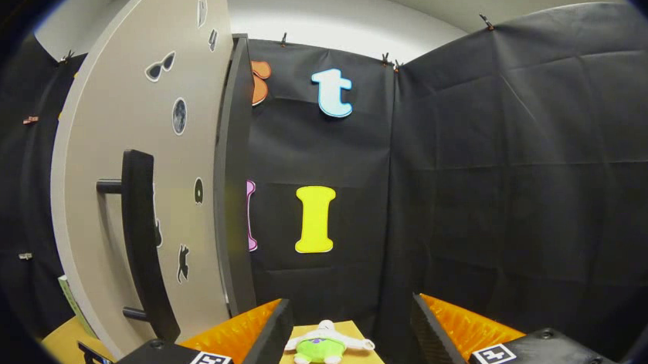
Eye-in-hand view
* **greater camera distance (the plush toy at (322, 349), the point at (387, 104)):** The point at (387, 104).
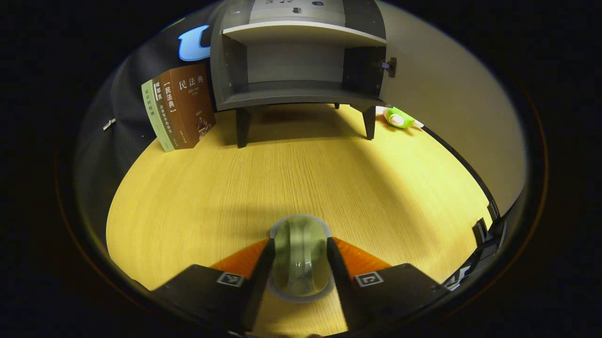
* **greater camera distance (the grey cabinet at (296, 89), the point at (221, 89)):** The grey cabinet at (296, 89).
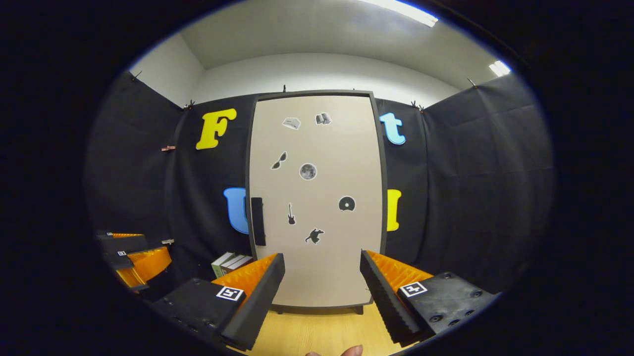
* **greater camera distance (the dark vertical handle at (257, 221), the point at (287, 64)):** The point at (287, 64).
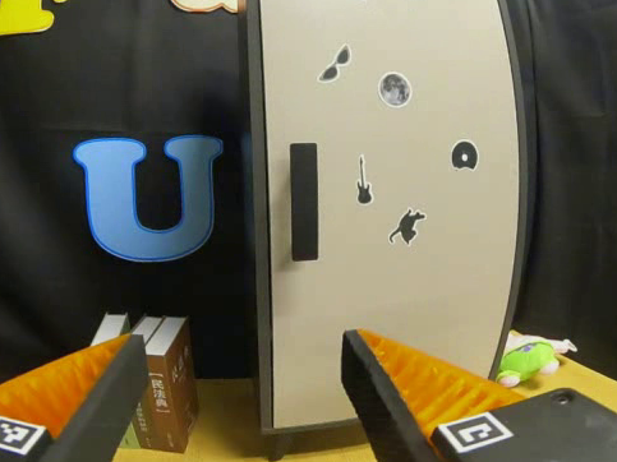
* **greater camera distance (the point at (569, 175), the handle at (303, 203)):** The point at (569, 175).
